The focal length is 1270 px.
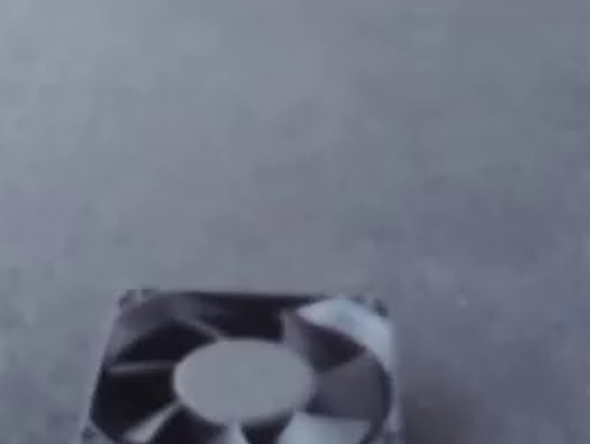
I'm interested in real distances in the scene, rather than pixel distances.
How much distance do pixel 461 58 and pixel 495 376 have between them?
0.984ft

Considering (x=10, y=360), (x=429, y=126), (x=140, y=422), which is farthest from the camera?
(x=429, y=126)

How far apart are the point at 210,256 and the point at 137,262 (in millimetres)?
29

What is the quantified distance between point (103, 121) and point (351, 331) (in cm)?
24.7

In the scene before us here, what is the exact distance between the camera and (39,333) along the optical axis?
0.453 m

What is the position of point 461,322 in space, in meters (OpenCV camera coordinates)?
(0.062, 0.037, 0.466)

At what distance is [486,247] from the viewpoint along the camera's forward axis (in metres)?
0.513

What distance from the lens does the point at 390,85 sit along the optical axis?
0.656 metres

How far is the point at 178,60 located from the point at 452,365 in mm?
303

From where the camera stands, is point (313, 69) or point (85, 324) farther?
point (313, 69)

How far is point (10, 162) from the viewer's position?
572 mm

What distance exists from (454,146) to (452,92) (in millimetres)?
64

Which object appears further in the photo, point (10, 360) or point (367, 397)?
point (10, 360)

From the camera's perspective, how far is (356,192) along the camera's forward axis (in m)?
0.552

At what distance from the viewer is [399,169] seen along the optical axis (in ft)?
1.883

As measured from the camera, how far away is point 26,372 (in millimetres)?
432

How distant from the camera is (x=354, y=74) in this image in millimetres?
671

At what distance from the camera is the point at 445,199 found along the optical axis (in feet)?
1.799

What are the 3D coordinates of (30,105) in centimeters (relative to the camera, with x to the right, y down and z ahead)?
(-13.4, -6.0, 62.8)

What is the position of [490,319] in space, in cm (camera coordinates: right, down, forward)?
(7.4, 3.6, 46.7)

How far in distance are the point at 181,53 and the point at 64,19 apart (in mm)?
95

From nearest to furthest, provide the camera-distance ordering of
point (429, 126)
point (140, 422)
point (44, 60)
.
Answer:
point (140, 422), point (429, 126), point (44, 60)
